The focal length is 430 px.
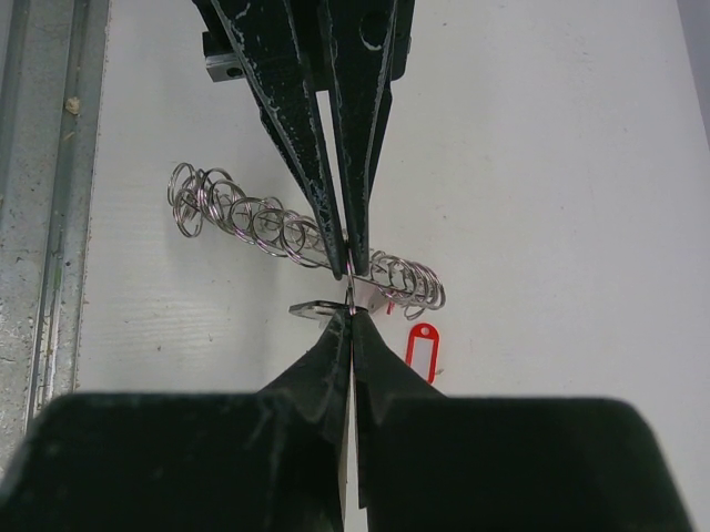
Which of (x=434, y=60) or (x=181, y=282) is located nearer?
(x=181, y=282)

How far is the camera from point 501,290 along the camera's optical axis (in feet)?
1.208

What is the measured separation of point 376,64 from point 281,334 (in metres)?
0.199

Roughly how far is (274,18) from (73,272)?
0.203 metres

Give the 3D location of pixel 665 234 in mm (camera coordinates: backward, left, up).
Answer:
(-485, -350, 39)

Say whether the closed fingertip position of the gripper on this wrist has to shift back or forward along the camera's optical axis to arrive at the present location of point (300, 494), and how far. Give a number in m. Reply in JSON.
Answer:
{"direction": "back", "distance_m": 0.107}

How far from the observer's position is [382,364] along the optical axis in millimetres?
97

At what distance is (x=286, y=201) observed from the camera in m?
0.302

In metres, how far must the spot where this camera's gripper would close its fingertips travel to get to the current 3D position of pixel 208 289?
0.150

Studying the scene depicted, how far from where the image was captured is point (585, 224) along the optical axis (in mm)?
430

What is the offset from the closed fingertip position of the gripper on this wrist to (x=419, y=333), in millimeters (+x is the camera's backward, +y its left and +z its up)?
(-175, -49, -30)

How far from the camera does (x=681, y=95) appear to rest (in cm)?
56.5

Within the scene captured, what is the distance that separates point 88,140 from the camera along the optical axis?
0.258 meters

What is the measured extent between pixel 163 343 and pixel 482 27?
0.410 metres

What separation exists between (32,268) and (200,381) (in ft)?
0.361

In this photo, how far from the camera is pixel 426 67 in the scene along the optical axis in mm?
384

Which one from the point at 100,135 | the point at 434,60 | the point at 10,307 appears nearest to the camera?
the point at 10,307

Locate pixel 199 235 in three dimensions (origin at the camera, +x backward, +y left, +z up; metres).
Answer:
(-0.273, 0.100, 0.021)

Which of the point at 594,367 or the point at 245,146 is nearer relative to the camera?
the point at 245,146

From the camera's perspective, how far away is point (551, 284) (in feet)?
1.295

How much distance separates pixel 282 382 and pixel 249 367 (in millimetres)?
196

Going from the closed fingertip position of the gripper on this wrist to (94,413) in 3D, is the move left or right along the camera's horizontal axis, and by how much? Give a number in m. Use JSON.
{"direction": "left", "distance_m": 0.019}

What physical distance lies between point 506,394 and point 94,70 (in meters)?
0.373

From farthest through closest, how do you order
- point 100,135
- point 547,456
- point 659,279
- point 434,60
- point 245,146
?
point 659,279 → point 434,60 → point 245,146 → point 100,135 → point 547,456

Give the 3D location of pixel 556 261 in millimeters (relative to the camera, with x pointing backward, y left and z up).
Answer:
(-403, -187, 8)

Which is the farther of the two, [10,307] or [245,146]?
[245,146]

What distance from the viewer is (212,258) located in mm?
273
